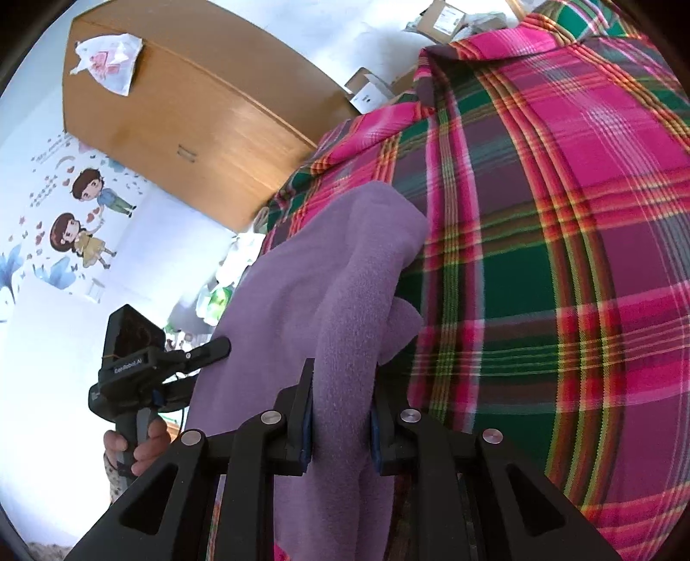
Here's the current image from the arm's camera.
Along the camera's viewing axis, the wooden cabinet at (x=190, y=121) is 75.9 centimeters out.
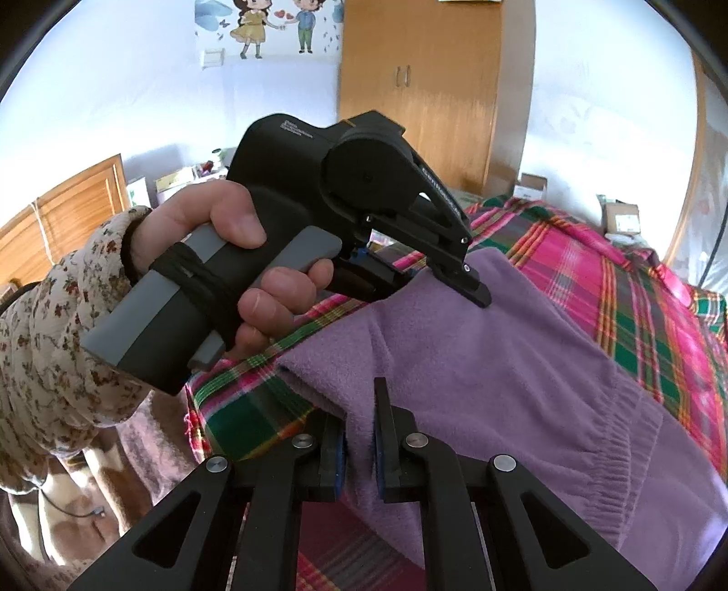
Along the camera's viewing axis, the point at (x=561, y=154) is 106.7 centimeters out.
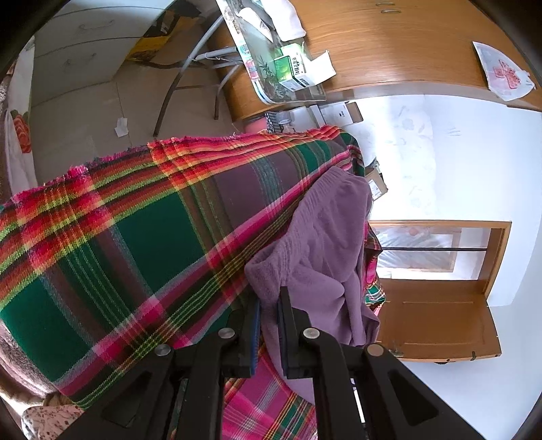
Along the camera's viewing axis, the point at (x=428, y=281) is 186.1 centimeters out.
